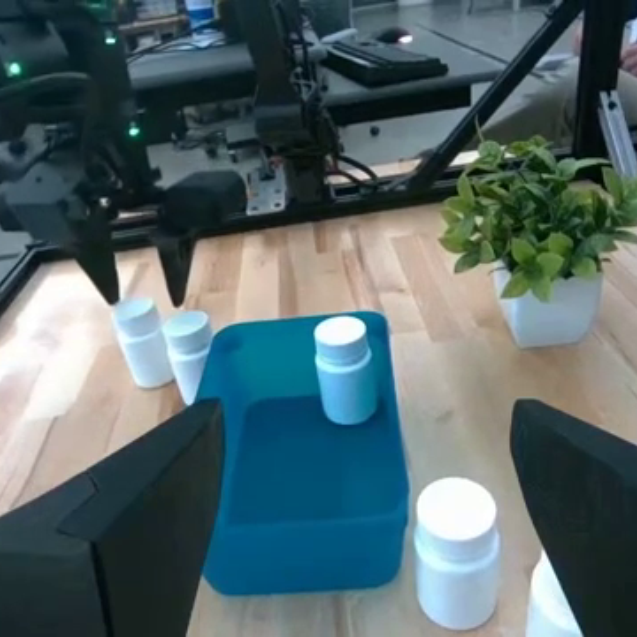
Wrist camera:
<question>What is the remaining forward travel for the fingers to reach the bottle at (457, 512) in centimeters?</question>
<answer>11.2</answer>
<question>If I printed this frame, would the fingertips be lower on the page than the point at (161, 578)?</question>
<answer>No</answer>
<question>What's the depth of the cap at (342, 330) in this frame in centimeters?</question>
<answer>37.1</answer>
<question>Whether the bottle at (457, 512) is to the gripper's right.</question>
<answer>Yes</answer>
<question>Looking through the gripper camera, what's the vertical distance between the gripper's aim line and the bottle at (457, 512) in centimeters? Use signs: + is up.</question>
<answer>-10.6</answer>
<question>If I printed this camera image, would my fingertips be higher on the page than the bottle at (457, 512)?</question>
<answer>Yes</answer>
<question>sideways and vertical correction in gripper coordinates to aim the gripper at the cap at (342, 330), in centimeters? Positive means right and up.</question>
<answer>[0.4, -7.3]</answer>
